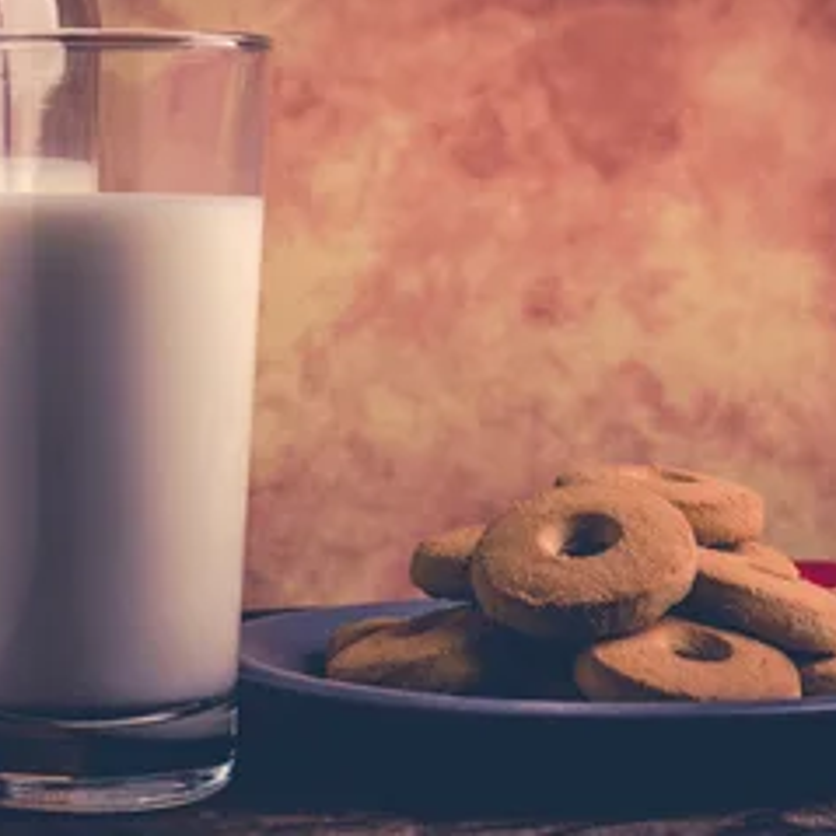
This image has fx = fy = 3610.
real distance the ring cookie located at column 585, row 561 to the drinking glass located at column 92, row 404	4.8 inches
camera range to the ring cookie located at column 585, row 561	32.6 inches
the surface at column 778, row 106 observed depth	45.3 inches
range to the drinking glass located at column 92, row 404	30.8 inches
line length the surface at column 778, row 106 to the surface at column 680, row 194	1.7 inches
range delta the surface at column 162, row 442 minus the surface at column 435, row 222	-13.9 inches
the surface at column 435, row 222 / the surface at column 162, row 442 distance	14.1 inches
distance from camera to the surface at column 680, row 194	45.2 inches
